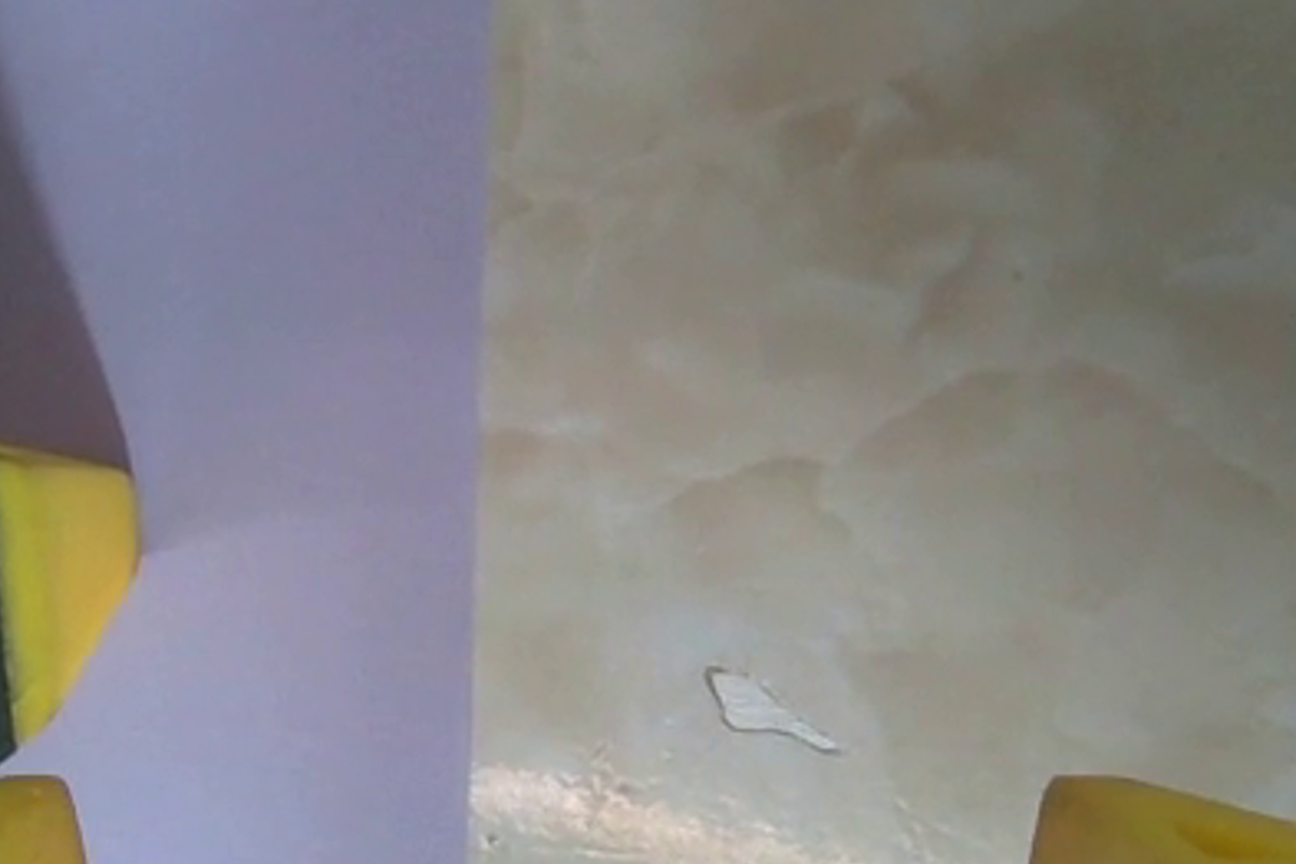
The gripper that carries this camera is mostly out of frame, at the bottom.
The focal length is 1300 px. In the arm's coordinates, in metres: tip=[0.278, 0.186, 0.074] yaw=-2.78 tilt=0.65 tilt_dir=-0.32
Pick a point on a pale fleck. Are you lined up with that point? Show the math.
Pale fleck: pixel (760, 704)
Spot straight below the gripper: (842, 630)
Gap right in the image ≈ -0.010 m
Gap up in the image ≈ -0.010 m
Image right, in the arm's axes = (cos(yaw), sin(yaw)) = (cos(-2.78), sin(-2.78)) = (-0.935, -0.354)
Image up, in the arm's axes = (-sin(yaw), cos(yaw)) = (0.354, -0.935)
Move = gap right × image right + gap up × image up = -0.010 × (-0.935, -0.354) + (-0.010) × (0.354, -0.935) = (0.006, 0.013) m
New position = tip + move = (0.278, 0.186) + (0.006, 0.013) = (0.284, 0.199) m
Distance to move = √(0.006² + 0.013²) = 0.014 m
Lined up (within 0.02 m)? 0.014 < 0.02, so yes
